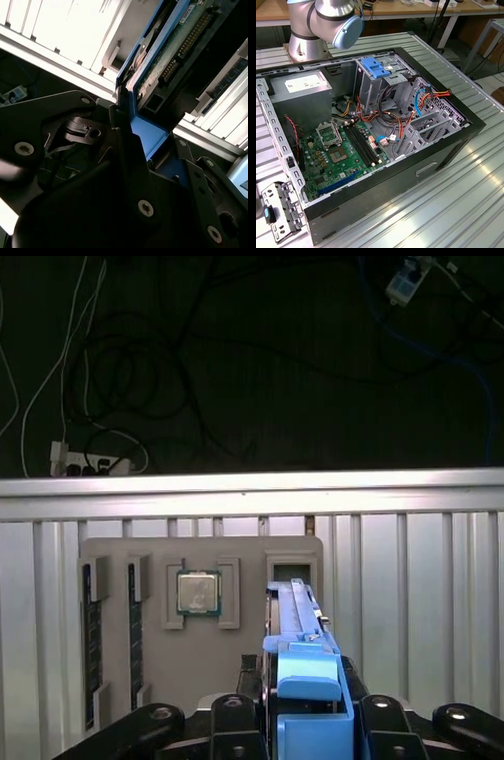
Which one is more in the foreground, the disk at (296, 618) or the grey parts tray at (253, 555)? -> the disk
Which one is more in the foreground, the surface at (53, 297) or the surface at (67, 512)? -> the surface at (67, 512)
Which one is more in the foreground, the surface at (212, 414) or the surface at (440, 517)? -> the surface at (440, 517)
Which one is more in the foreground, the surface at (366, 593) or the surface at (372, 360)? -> the surface at (366, 593)
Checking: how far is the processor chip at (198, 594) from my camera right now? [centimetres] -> approx. 34.3 centimetres
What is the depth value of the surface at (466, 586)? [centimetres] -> approx. 34.7 centimetres
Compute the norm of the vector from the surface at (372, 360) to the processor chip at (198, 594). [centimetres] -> approx. 103.9 centimetres
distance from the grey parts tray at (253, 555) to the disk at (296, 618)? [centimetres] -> approx. 17.4 centimetres
